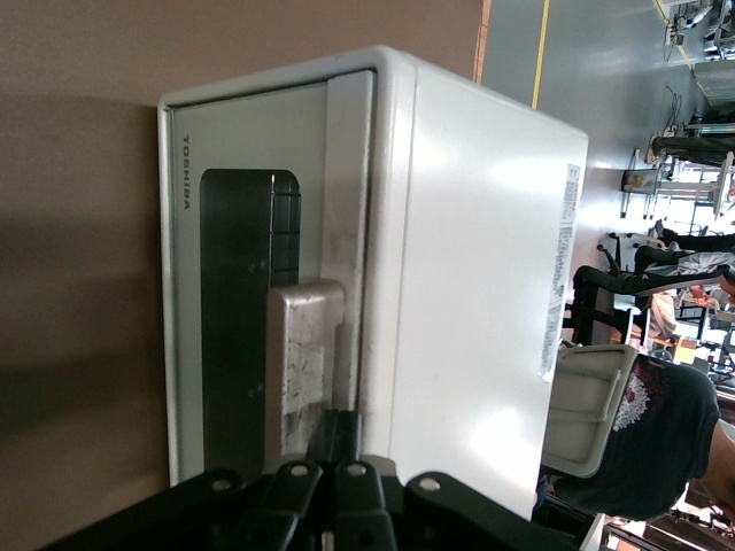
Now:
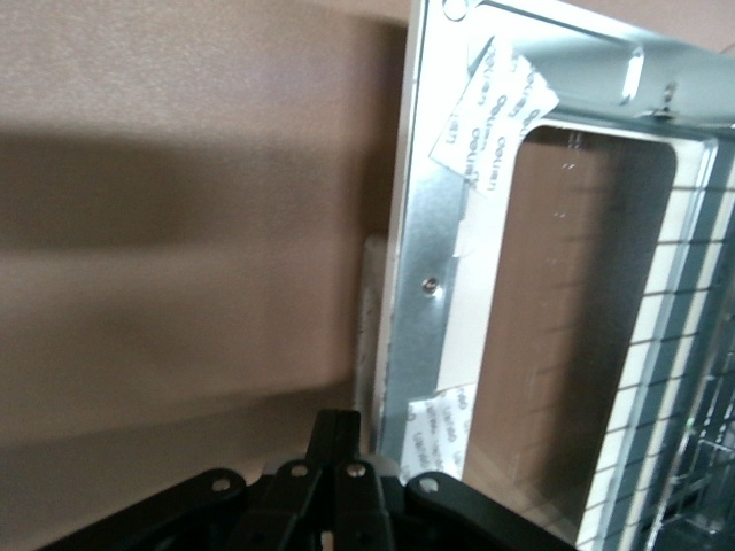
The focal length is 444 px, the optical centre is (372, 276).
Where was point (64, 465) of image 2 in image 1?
out of view
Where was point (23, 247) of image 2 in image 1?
out of view
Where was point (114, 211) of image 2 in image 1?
out of view
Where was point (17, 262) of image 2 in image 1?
out of view
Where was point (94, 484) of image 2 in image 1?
out of view
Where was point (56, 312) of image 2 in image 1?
out of view
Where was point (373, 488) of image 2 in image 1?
on the gripper
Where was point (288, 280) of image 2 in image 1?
out of view
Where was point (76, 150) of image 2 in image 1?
out of view
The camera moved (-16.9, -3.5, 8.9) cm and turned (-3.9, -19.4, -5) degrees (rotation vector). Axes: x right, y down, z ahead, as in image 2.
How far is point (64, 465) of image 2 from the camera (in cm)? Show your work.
Match in image 1: out of view, so can't triangulate
Depth ≈ 13.4 cm
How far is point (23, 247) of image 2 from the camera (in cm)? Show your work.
Match in image 1: out of view, so can't triangulate
Depth ≈ 11.4 cm
